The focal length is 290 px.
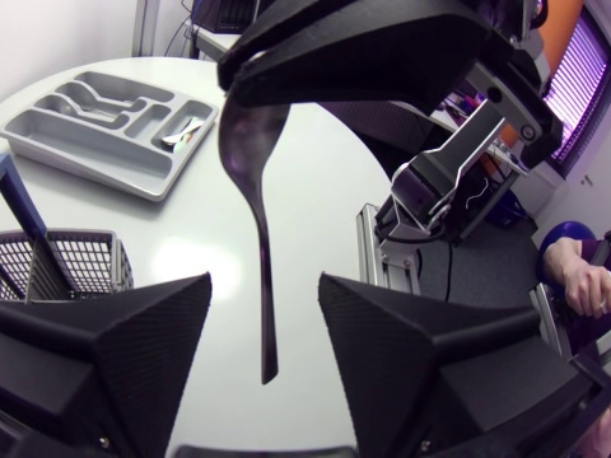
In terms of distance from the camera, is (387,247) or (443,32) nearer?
(443,32)

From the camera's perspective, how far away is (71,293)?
0.727 ft

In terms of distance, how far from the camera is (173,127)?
1.535 feet

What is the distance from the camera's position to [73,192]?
0.317 metres

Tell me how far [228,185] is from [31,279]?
0.332 m

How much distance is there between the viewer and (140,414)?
0.175 feet

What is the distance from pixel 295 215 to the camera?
45.1cm

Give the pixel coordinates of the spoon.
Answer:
[259,216]

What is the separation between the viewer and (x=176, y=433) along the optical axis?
0.206 meters

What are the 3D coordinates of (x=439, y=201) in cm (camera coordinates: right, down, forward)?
(17.7, -3.2, 34.8)

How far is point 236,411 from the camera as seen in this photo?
0.244m

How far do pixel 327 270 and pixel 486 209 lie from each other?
1.710 meters

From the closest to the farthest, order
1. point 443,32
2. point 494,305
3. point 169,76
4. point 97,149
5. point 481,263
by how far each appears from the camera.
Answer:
point 443,32, point 97,149, point 169,76, point 494,305, point 481,263

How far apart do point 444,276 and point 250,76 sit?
6.005 feet

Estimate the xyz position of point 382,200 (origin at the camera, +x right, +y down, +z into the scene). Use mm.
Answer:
(156, -56, 567)

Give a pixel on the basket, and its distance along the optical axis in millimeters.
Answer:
[36,267], 150 millimeters

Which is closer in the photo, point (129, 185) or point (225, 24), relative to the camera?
point (129, 185)

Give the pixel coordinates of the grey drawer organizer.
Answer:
[112,121]

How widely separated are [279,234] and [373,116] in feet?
6.429

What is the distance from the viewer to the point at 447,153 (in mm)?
361
